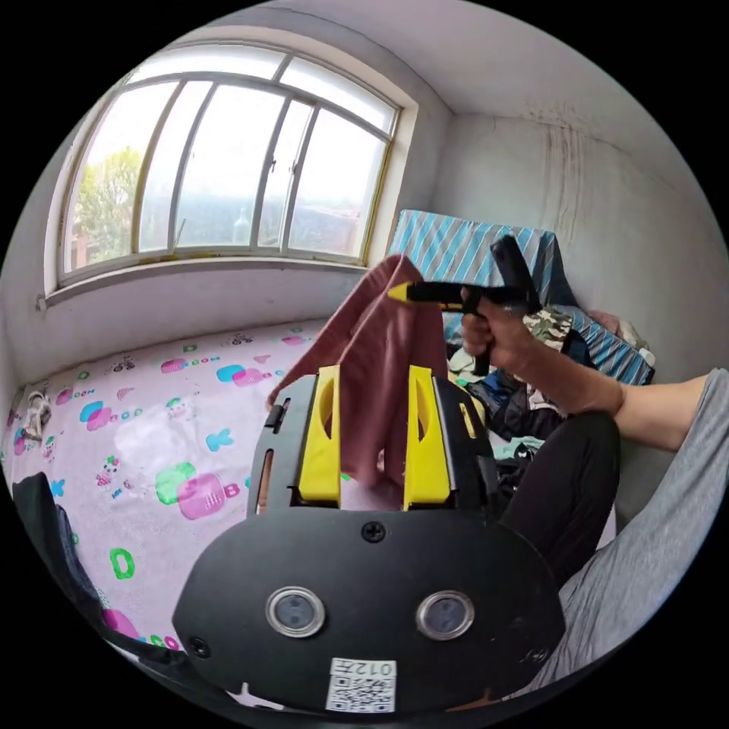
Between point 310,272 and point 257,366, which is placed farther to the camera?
point 310,272

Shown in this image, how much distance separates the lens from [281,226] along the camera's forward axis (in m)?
1.342

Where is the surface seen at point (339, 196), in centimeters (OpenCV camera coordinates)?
(-22.7, -150.7, 148.0)

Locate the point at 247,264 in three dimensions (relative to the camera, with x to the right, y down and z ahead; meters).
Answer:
(-0.776, -0.689, 1.167)

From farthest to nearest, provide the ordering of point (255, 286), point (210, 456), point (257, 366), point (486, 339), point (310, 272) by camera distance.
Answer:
point (310, 272) > point (255, 286) > point (257, 366) > point (210, 456) > point (486, 339)

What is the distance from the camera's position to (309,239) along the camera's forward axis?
156.7 centimetres

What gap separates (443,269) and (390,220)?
76.2 cm

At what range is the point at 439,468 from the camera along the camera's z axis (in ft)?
0.226

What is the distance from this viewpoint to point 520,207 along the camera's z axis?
3.987 feet

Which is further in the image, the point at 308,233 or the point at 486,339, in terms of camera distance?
the point at 308,233

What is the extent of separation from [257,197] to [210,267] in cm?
61.0

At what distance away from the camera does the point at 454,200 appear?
1637 millimetres

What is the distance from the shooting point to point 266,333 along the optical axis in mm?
1370

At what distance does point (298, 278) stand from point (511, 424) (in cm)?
165.5

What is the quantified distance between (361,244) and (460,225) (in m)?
0.969

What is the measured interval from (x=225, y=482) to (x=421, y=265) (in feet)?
5.910

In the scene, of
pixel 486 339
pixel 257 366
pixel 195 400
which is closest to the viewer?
pixel 486 339

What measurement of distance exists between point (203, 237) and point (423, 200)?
79.90 inches

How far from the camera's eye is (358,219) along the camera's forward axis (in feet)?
5.694

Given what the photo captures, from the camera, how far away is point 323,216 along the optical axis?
4.965 feet

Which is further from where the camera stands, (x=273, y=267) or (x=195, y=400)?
(x=273, y=267)

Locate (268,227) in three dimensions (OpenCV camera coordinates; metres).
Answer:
(-0.732, -1.071, 1.291)

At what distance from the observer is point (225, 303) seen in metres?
1.194
